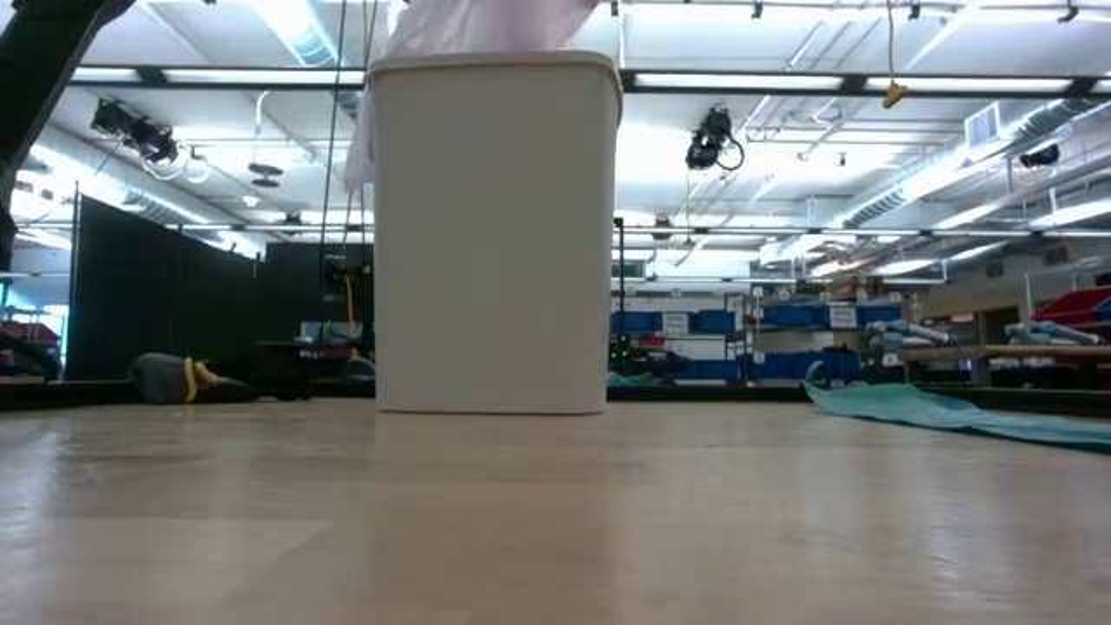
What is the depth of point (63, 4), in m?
0.427
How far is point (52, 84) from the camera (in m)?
0.420
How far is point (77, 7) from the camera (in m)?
0.432
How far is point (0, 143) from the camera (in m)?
0.400
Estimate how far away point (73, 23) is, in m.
0.430
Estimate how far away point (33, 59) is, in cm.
41.4
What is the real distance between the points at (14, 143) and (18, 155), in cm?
1.4
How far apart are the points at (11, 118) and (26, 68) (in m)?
0.040
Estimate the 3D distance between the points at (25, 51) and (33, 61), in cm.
0.8
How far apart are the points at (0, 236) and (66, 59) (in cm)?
14.3
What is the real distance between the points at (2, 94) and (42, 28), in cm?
5.9
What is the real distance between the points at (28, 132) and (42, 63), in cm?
5.3
